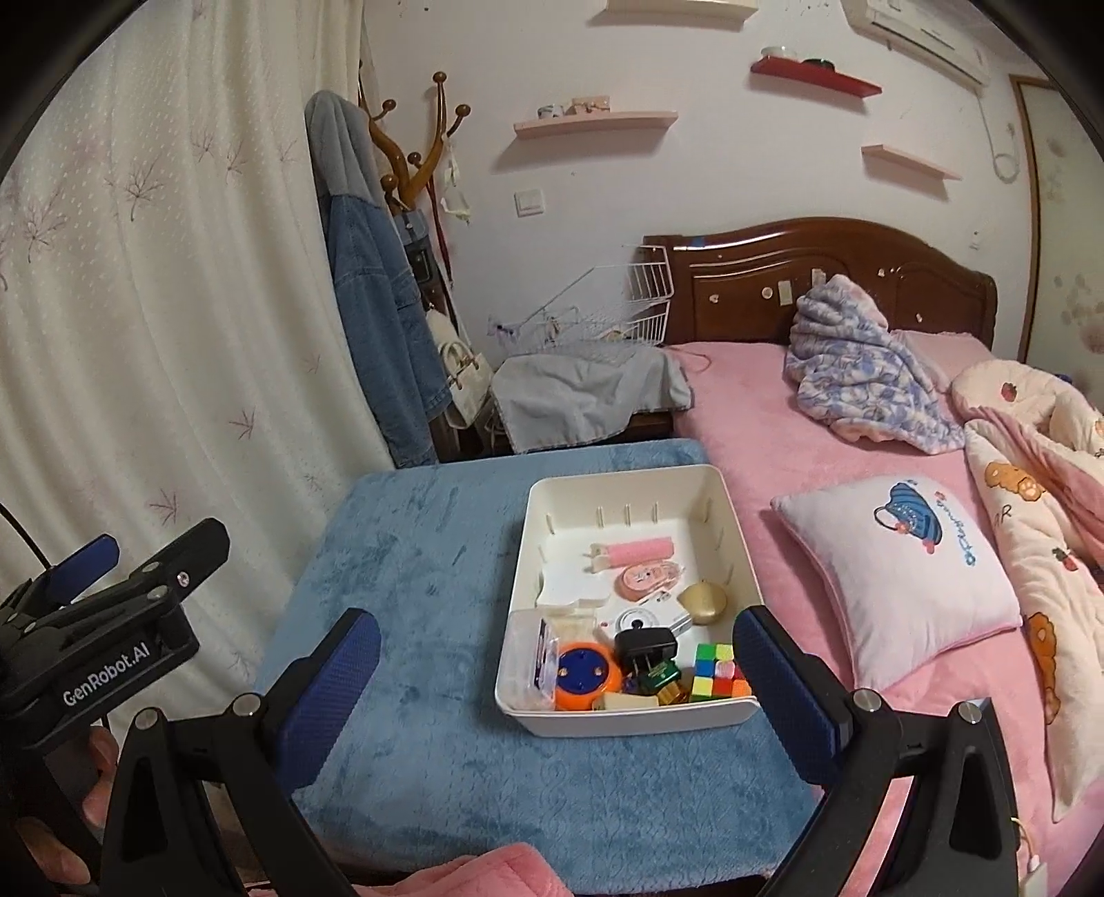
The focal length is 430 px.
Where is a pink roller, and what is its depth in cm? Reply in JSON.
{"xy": [639, 550], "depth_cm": 51.9}
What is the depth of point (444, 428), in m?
1.304
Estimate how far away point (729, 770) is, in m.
0.306
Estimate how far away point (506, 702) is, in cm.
32.2
